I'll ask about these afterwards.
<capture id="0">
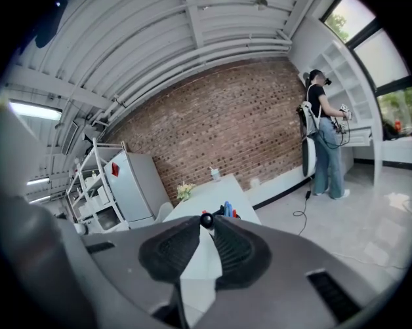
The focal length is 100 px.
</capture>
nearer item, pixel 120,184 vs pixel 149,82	pixel 120,184
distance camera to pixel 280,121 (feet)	4
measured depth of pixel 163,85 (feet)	5
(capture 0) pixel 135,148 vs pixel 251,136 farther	pixel 135,148
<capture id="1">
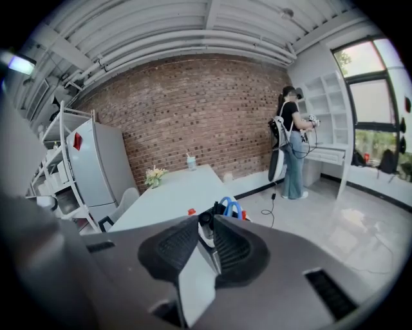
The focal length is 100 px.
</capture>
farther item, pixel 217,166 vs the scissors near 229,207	pixel 217,166
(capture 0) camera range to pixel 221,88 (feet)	5
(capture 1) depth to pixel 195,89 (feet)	4
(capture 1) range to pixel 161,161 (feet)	4
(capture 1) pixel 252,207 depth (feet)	4
